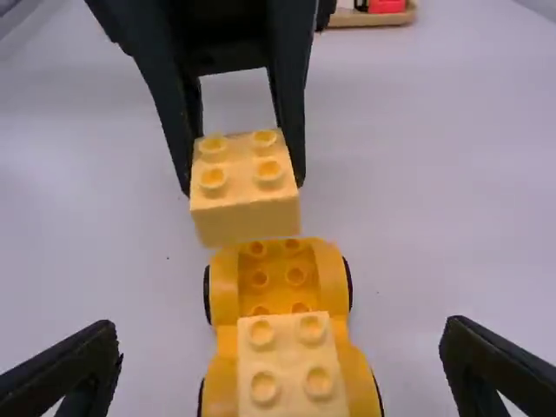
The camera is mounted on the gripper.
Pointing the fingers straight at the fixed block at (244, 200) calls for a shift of 1.1 cm to the left and 3.3 cm up.
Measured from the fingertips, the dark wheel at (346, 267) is 6.3 cm away.
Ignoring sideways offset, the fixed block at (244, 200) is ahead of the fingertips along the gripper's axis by 2.0 cm.
